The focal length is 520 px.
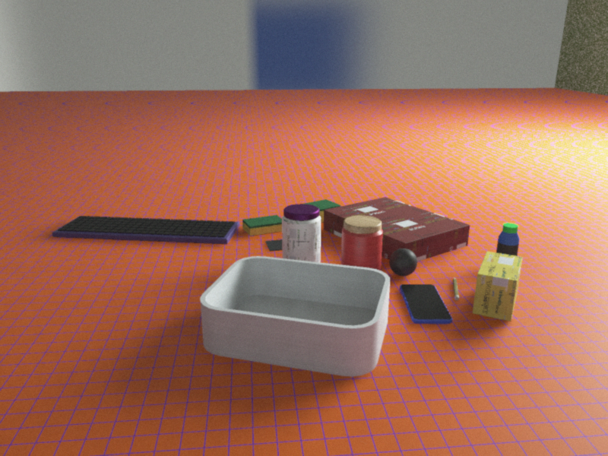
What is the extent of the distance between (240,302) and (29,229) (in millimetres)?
703

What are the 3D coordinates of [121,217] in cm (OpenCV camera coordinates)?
(-48.0, -2.7, 137.4)

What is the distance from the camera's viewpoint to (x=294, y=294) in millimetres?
959

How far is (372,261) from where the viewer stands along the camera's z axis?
3.391 ft

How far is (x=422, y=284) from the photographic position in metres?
1.009

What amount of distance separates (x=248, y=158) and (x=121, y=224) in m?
0.913

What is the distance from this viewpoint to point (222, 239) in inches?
48.30

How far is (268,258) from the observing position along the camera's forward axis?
950mm

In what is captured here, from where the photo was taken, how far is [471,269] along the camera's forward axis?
3.602 ft

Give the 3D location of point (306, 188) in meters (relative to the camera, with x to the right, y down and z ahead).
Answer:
(0.009, -0.128, 1.705)

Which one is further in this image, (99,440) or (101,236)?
(101,236)

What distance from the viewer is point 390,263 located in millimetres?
1055

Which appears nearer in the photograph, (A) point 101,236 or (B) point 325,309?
(B) point 325,309

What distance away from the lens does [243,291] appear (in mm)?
960

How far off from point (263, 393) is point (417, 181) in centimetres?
124.4

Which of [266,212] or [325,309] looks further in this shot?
[266,212]

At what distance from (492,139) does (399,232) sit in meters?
1.676
